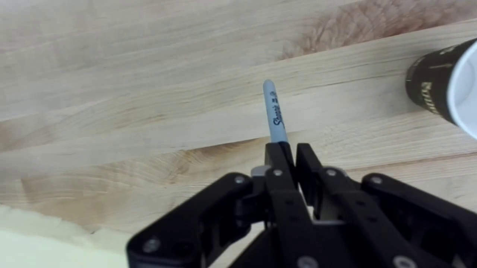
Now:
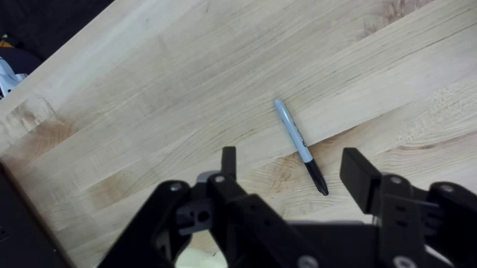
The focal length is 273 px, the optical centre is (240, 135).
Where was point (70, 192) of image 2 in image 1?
out of view
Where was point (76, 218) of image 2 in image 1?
out of view
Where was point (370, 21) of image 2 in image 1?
[289, 47]
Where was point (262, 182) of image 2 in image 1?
[159, 170]
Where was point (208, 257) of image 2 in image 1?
[84, 234]
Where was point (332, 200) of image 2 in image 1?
hidden
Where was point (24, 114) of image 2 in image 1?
out of view
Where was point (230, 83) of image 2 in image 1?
[150, 63]
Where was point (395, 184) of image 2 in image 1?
on the gripper
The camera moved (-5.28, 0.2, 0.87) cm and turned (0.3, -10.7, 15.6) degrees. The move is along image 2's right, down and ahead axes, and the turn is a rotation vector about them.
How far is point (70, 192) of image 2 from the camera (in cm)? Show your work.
Same point in image 1: out of view, so can't triangulate
Depth by eye ≈ 46.5 cm
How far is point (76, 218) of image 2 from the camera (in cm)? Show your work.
Same point in image 1: out of view, so can't triangulate
Depth by eye ≈ 48.0 cm
